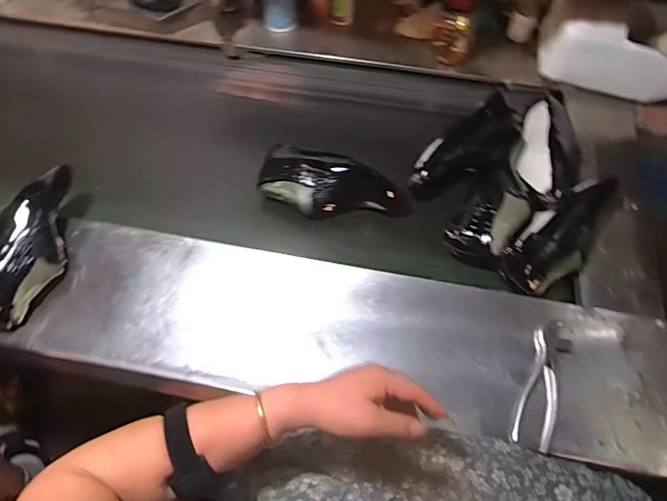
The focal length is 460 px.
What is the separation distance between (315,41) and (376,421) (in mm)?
909

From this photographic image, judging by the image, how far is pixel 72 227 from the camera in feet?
2.505

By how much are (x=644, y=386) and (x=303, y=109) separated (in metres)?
0.691

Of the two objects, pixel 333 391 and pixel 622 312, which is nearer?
pixel 333 391

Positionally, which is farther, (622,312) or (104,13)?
(104,13)

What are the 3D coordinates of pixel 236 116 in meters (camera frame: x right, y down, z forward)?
(-0.176, -0.241, 0.825)

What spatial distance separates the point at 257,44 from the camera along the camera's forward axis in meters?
1.026

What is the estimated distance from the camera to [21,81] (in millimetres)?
1174

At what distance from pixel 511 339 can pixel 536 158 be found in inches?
12.37

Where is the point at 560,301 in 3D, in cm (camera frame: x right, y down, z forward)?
(36.5, 8.1, 73.4)

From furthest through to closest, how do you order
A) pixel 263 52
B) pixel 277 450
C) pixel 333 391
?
pixel 263 52 → pixel 277 450 → pixel 333 391

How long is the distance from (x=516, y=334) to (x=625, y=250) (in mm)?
264

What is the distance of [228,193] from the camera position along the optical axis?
0.858 metres

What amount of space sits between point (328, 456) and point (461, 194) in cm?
48.3

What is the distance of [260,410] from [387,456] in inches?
7.78

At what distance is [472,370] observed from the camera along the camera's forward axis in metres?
0.680

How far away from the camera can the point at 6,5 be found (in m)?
1.083

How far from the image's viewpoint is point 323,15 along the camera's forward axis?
3.415 feet

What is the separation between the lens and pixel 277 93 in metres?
1.010

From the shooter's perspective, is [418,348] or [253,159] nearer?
[418,348]

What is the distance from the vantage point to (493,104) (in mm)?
847

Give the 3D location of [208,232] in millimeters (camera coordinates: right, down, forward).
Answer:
(-235, -34, 861)

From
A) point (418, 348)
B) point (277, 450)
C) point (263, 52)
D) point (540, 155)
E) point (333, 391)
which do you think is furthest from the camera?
point (263, 52)
